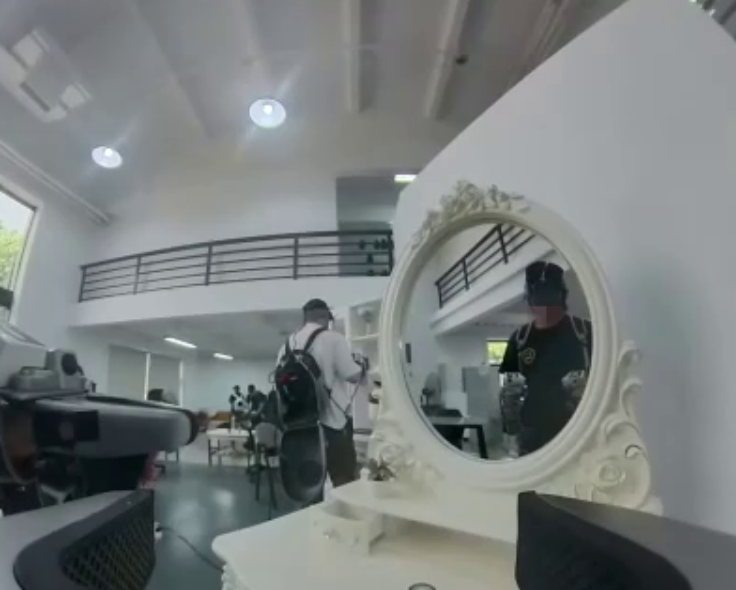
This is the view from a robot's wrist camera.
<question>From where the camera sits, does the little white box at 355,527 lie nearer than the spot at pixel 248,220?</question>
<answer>yes</answer>
